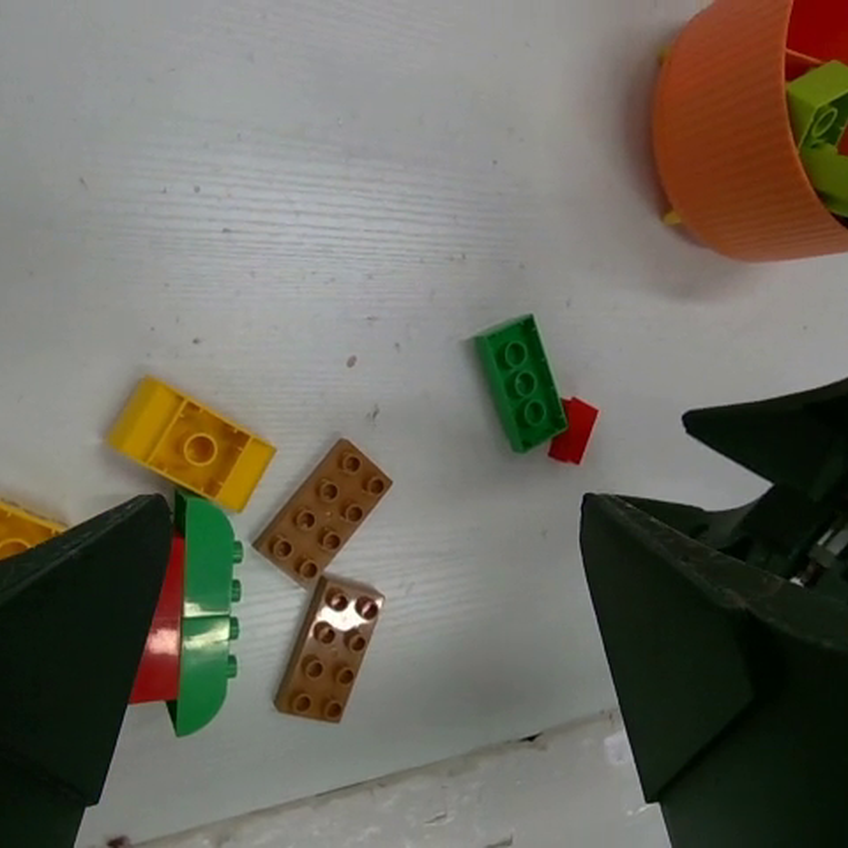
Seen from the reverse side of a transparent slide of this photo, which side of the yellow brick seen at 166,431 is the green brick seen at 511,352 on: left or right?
left
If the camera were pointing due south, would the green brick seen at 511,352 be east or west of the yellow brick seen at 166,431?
west
